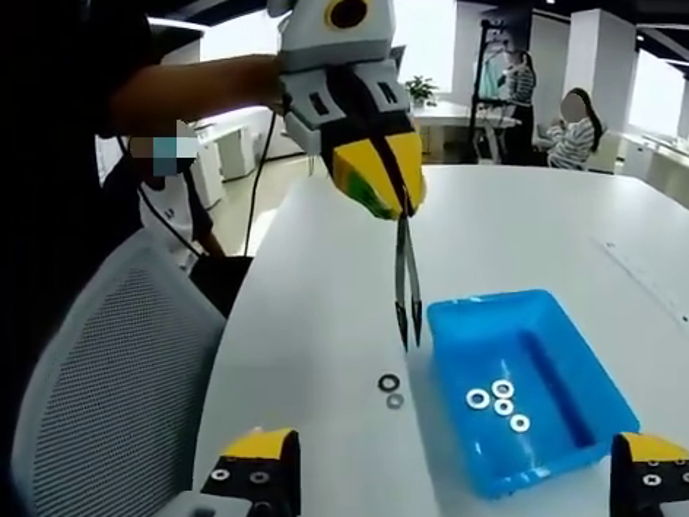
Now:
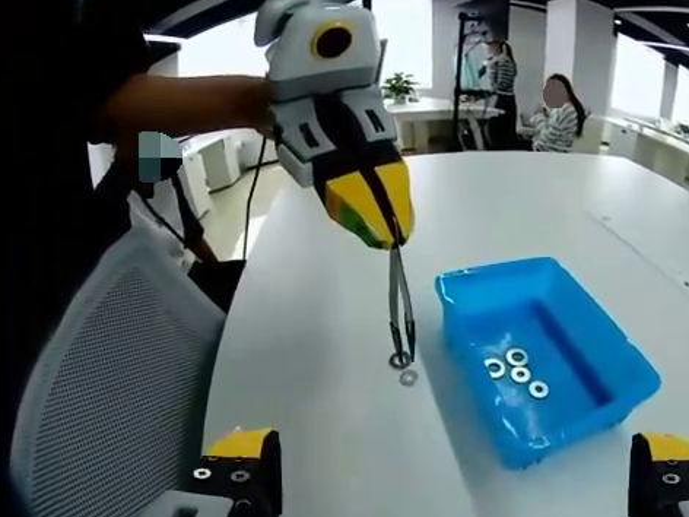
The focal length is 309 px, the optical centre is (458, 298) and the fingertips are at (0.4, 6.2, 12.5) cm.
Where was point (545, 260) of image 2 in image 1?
[538, 292]
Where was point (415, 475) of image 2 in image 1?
[393, 498]
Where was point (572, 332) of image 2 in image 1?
[560, 366]
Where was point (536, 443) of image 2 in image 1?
[513, 478]
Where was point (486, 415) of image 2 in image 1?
[465, 446]
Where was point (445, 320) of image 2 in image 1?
[434, 347]
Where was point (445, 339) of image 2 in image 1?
[432, 367]
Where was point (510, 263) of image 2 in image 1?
[502, 295]
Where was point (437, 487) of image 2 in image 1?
[413, 511]
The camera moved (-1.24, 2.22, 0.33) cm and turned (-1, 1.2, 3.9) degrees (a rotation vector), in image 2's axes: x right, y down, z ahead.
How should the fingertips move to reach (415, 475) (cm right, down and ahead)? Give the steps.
Match in image 1: (393, 498)
Lens distortion: too large to triangulate
Estimated depth: about 18.2 cm
Right of the camera: about -2.9 cm
Down from the camera: about 11.9 cm
From the fingertips = (right, down, depth) - fingertips = (-2.9, 11.9, 18.2) - (0.4, 6.2, 12.5) = (-3.3, 5.7, 5.7) cm
Between the fingers? no
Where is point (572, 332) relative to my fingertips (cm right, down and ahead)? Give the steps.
Match in image 1: (560, 366)
Lens distortion: too large to triangulate
Estimated depth: about 27.1 cm
Right of the camera: about 10.6 cm
Down from the camera: about 3.1 cm
From the fingertips = (right, down, depth) - fingertips = (10.6, 3.1, 27.1) - (0.4, 6.2, 12.5) = (10.2, -3.1, 14.6) cm
Between the fingers? no
